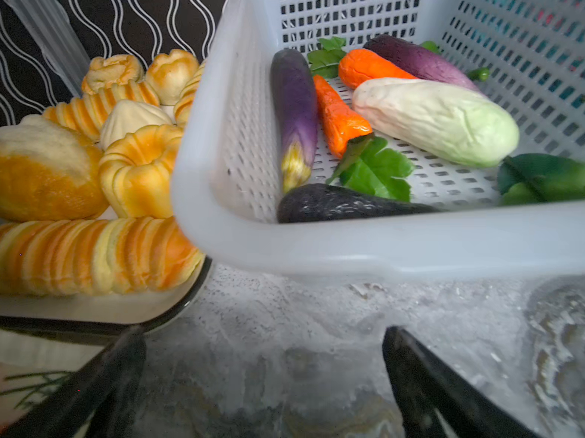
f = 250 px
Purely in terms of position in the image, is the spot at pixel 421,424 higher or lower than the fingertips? The spot at pixel 421,424 is lower in the image.
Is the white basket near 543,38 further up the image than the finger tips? Yes.
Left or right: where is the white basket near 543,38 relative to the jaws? My answer: right.
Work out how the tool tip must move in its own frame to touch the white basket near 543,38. You'd move 0.202 m to the right, 0.104 m up and 0.144 m forward.
